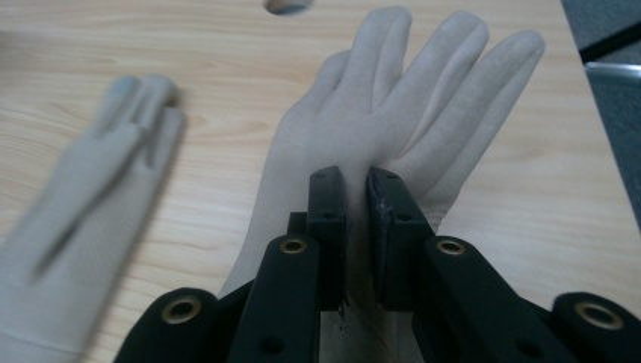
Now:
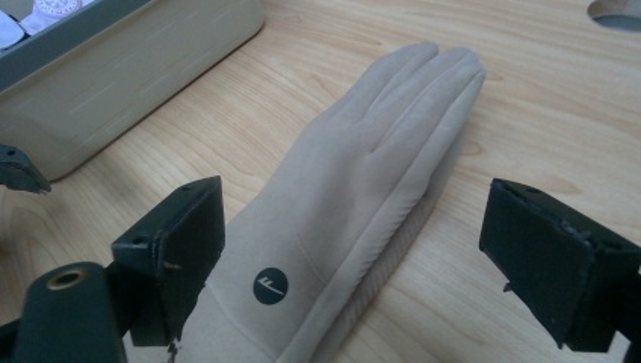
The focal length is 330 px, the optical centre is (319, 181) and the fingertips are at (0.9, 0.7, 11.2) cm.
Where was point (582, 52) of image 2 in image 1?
[264, 34]
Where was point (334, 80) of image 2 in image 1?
[75, 102]
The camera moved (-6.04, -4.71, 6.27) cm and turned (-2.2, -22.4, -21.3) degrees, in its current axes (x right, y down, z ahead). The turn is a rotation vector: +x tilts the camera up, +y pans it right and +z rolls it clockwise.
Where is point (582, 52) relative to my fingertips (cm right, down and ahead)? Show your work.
Match in image 1: (264, 34)
Lens distortion: small
Without the rotation = (264, 34) rotated by (2.2, 22.4, 21.3) degrees = (456, 26)
Shift in x = 456 - 582 = -126 px
Pixels from centre = 456 - 319 = 137 px
Depth = (focal length * move right - pixels from centre * move ahead) / shift = (330 * (-6.04) - 137 * 6.27) / (-126) = (-1993.2 - 858.99) / (-126) = -2852.19 / (-126) = 22.6 cm
Right of the camera: about 18.2 cm
Down from the camera: about -8.9 cm
From the fingertips = (right, down, depth) - fingertips = (18.2, -8.9, 22.6) - (0.9, 0.7, 11.2) = (17.3, -9.6, 11.4) cm
Would closing now pinch that exact spot? no
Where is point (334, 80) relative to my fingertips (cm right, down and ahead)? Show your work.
Match in image 1: (75, 102)
Lens distortion: small
Without the rotation = (75, 102) rotated by (2.2, 22.4, 21.3) degrees = (270, 52)
Shift in x = 270 - 334 = -64 px
Pixels from centre = 270 - 319 = -49 px
Depth = (focal length * move right - pixels from centre * move ahead) / shift = (330 * (-6.04) - (-49) * 6.27) / (-64) = (-1993.2 - (-307.23)) / (-64) = -1685.97 / (-64) = 26.3 cm
Right of the camera = (x - centre x) * depth / focal length = (334 - 319) * 26.3 / 330 = 1.2 cm
Down from the camera = (y - centre y) * depth / focal length = (80 - 181) * 26.3 / 330 = -8.0 cm
From the fingertips = (right, down, depth) - fingertips = (1.2, -8.0, 26.3) - (0.9, 0.7, 11.2) = (0.3, -8.7, 15.1) cm
Would closing now pinch that exact spot? no
